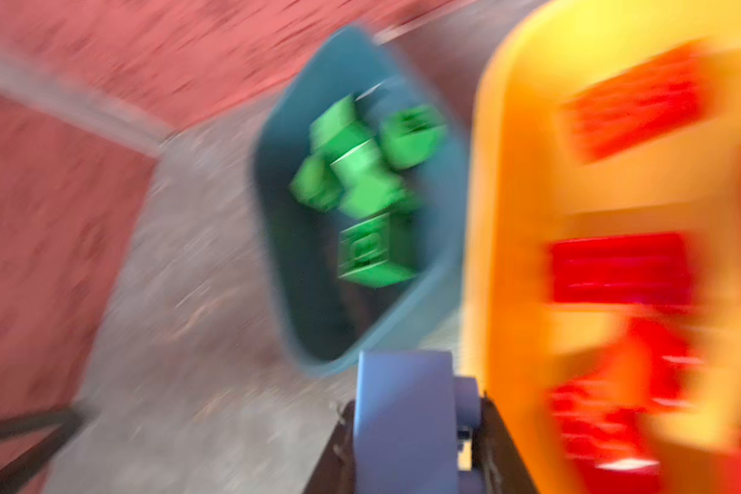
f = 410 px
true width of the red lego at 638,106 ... 37 millimeters
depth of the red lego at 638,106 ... 214 millimeters
